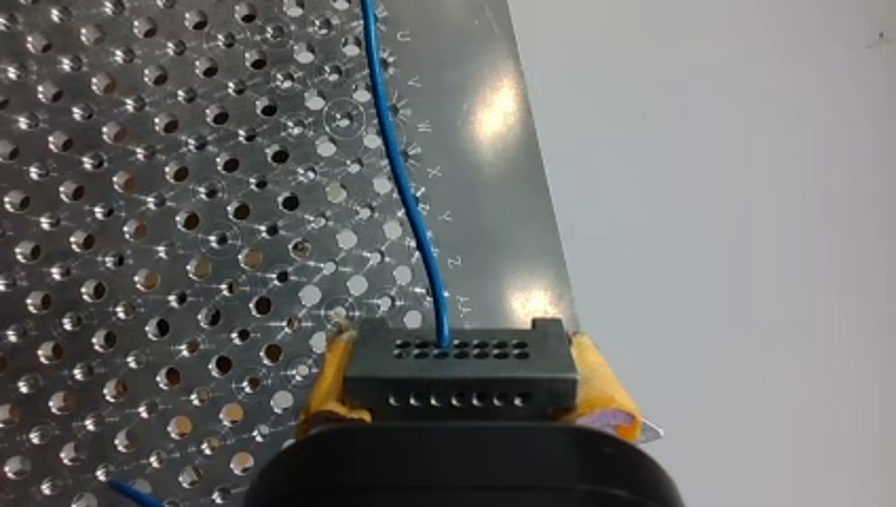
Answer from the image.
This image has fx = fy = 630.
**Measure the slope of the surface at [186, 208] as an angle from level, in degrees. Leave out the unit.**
1

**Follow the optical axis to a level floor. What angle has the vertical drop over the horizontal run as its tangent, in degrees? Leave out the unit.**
80

